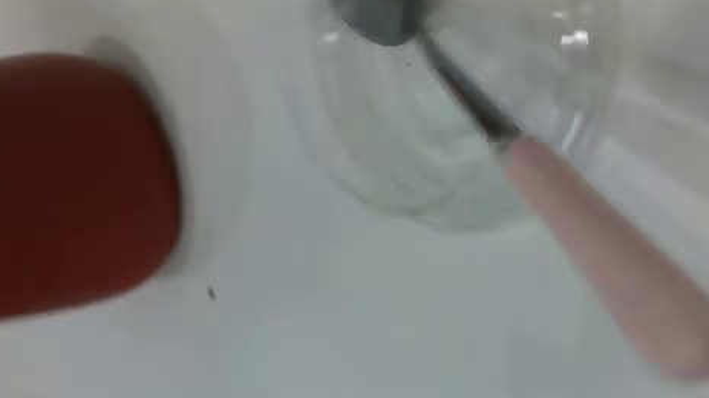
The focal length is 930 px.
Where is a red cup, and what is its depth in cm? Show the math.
Pixel: (22, 182)
Edges: (4, 60), (43, 312)
Apparent span = √((43 − 4)² + (312 − 60)²) = 255 px
True span ≈ 8.6 cm
Distance = focal length × true span ÷ apparent span = 930 × 8.6 ÷ 255 = 31.4 cm
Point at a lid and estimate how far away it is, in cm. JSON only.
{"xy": [470, 63], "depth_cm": 21.5}
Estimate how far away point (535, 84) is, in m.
0.203
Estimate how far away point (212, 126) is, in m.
0.306
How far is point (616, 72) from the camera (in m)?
0.188
